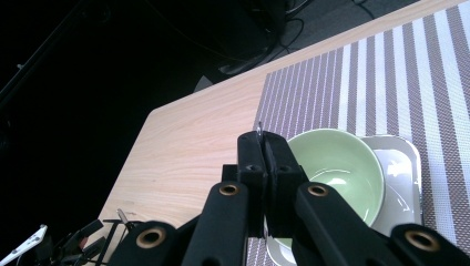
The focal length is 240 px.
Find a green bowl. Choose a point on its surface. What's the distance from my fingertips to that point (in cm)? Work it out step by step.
Where the fingertips would meet: pixel (253, 146), depth: about 11.2 cm
Green bowl: pixel (338, 161), depth: about 25.8 cm
Ahead = object depth - fingertip depth = 25.8 - 11.2 = 14.6 cm
Right of the fingertips: about 10.3 cm
Down from the fingertips: about 2.4 cm
Distance = sqrt(ahead^2 + right^2 + down^2) = sqrt(14.6^2 + 10.3^2 + 2.4^2) = 18.0 cm
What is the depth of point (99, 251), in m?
0.466
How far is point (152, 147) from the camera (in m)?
0.669
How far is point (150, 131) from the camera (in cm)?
74.2
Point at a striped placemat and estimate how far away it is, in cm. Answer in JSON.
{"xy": [386, 85], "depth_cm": 30.3}
